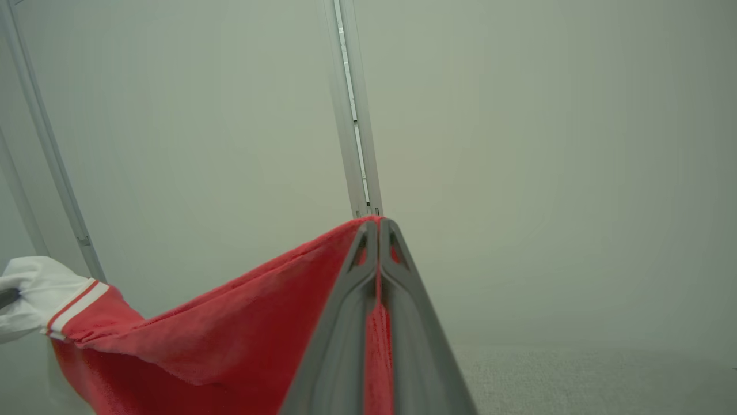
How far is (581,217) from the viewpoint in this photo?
0.569 meters

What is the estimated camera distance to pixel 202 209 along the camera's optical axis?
794 mm

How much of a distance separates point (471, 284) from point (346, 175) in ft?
1.271

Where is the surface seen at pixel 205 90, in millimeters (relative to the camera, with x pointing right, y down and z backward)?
(-414, -299, -713)

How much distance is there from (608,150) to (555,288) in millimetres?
301

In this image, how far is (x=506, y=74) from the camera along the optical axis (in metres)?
0.552

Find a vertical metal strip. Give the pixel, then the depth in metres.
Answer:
(353, 115), 0.644 metres

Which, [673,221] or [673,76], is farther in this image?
[673,221]

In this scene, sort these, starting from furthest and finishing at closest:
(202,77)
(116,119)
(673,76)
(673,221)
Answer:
1. (116,119)
2. (202,77)
3. (673,221)
4. (673,76)

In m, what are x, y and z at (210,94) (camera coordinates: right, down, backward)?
(-0.399, -0.287, -0.711)

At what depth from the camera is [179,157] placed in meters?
0.775

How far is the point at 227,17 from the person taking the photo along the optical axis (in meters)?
0.658

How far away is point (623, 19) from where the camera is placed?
19.05 inches

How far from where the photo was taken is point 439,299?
688 millimetres

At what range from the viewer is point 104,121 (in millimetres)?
819

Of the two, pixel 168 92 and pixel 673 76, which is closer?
pixel 673 76

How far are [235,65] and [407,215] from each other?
55.2 centimetres

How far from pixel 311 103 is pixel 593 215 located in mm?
644
